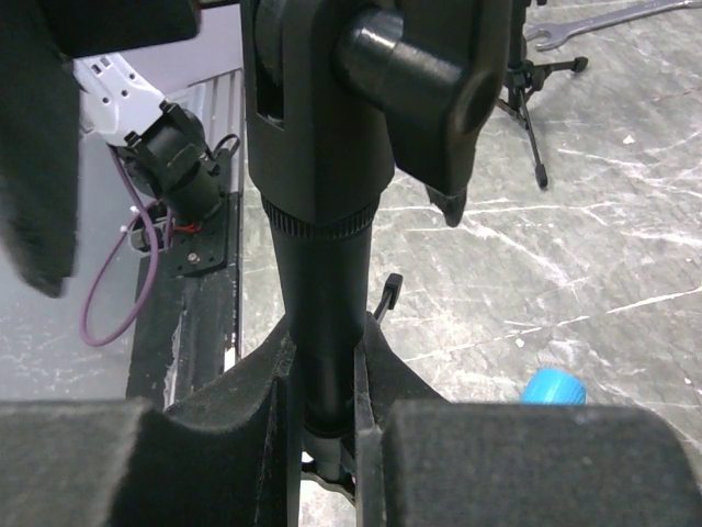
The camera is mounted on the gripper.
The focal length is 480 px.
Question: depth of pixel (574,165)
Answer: ~49.3 centimetres

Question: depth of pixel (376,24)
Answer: ~6.2 centimetres

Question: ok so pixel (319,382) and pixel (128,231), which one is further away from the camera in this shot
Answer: pixel (128,231)

